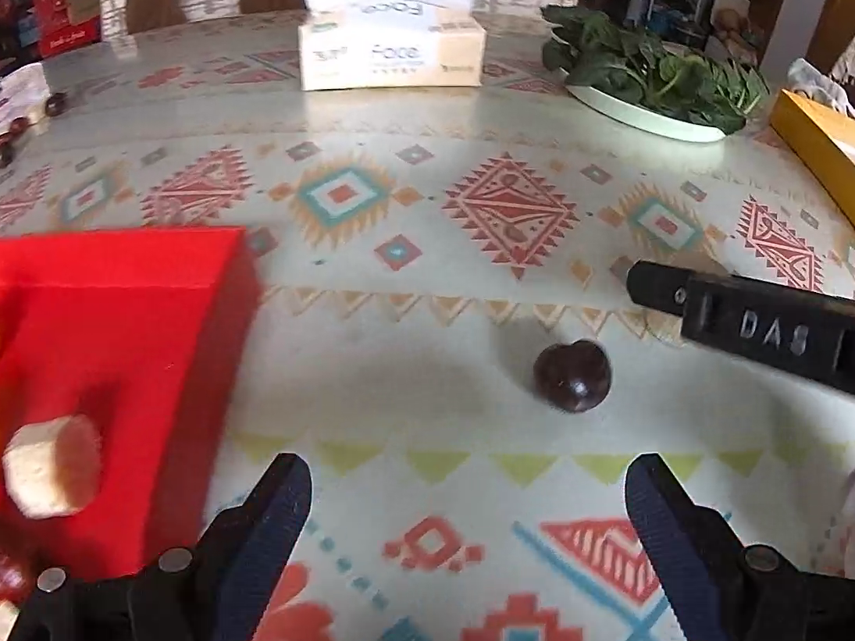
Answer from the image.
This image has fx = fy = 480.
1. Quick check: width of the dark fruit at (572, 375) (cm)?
Around 3 centimeters, I'd say.
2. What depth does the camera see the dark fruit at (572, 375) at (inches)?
The depth is 7 inches.
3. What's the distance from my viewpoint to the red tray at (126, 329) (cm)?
Looks like 18 centimeters.
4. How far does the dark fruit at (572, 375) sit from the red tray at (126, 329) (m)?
About 0.19 meters, straight-line.
